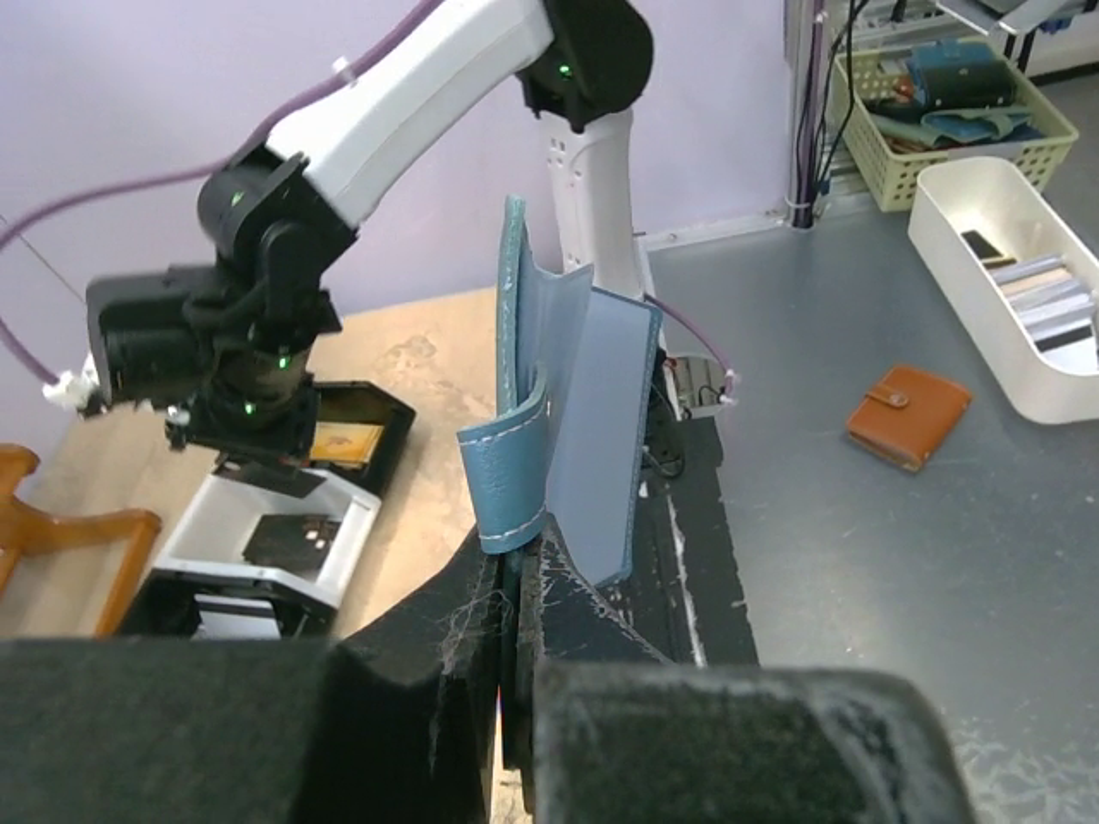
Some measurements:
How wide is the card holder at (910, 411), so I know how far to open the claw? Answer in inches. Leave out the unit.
3.2
